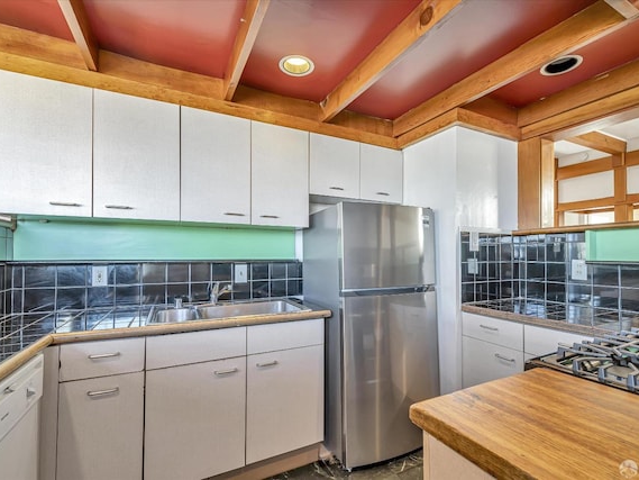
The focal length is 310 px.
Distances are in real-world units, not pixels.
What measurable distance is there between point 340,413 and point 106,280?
61.7 inches

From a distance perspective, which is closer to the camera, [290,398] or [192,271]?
[290,398]

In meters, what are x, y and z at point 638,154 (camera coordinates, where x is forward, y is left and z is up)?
(3.08, -3.32, 0.89)

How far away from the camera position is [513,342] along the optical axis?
1721 mm

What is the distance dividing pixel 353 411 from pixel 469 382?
2.62 feet

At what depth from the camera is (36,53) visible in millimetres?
1632

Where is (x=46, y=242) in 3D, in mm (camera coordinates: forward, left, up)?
(1814, 1498, -12)

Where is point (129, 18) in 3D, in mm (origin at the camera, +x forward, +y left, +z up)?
(1502, 873, 1025)

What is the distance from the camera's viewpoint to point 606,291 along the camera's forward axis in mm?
1811

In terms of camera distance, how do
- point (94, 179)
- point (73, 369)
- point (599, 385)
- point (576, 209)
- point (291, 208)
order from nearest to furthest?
point (599, 385), point (73, 369), point (94, 179), point (291, 208), point (576, 209)

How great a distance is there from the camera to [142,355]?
1487 millimetres

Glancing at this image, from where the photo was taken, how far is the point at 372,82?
5.58ft

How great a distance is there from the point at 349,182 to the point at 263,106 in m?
0.78

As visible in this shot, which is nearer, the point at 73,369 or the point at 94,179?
the point at 73,369

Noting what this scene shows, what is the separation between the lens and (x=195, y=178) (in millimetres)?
1856

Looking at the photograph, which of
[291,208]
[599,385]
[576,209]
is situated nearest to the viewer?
[599,385]

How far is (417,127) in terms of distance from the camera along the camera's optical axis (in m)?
2.32

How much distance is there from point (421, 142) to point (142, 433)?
2.42 metres

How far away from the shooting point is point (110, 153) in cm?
169

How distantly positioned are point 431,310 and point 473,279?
0.38 metres

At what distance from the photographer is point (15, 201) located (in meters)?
1.53

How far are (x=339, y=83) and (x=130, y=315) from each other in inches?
71.6

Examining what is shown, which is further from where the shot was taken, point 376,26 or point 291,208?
point 291,208
